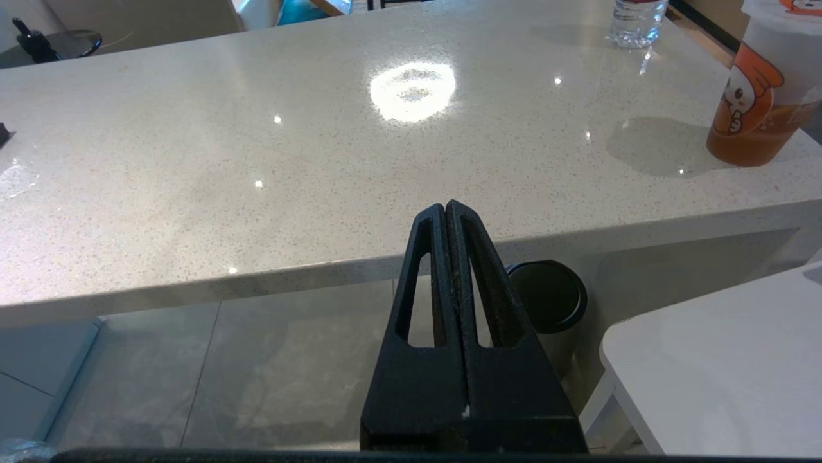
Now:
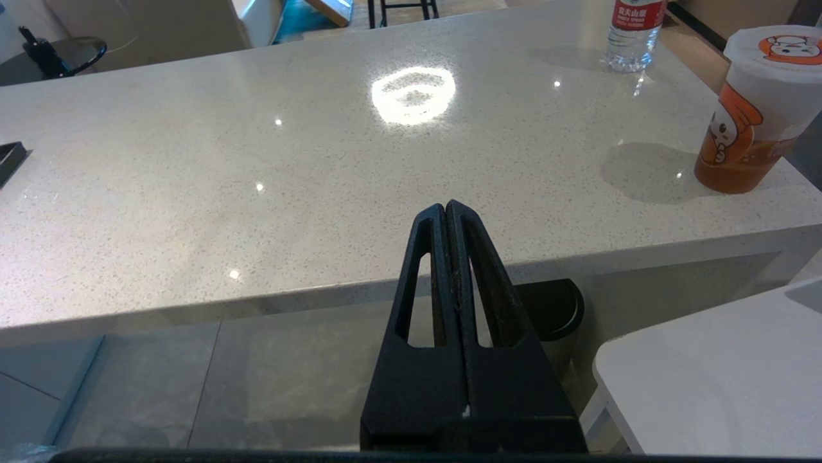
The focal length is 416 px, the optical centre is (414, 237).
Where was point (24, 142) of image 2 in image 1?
[7, 124]
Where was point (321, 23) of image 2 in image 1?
[320, 16]
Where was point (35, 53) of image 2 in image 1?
[29, 46]
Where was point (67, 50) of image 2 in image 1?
[62, 43]
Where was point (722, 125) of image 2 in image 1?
[738, 90]
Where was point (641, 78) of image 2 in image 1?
[647, 54]
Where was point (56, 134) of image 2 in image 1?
[41, 116]
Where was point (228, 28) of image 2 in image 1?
[225, 21]
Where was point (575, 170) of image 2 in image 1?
[580, 145]
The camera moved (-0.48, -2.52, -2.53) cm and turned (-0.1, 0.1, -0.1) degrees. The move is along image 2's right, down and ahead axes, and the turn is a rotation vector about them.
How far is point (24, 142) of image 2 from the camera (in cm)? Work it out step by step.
In image 1: (7, 124)
Lens distortion: small
With the camera's turn undone = (7, 124) rotated by (0.1, -0.1, 0.1) degrees = (6, 122)
Parallax in y = 122 - 142 = -20 px
Pixels from centre = 122 - 237 = -115 px
Depth = (focal length * move down - pixels from centre * move ahead) / parallax = (416 * (-2.52) - (-115) * (-2.53)) / (-20) = (-1048.32 - 290.95) / (-20) = -1339.27 / (-20) = 67.0 cm
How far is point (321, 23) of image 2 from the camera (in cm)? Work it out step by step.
In image 1: (320, 16)
Lens distortion: small
With the camera's turn undone = (320, 16) rotated by (0.1, -0.1, 0.1) degrees = (320, 15)
Parallax in y = 15 - 23 = -8 px, too small to triangulate
Depth ~ 285.5 cm
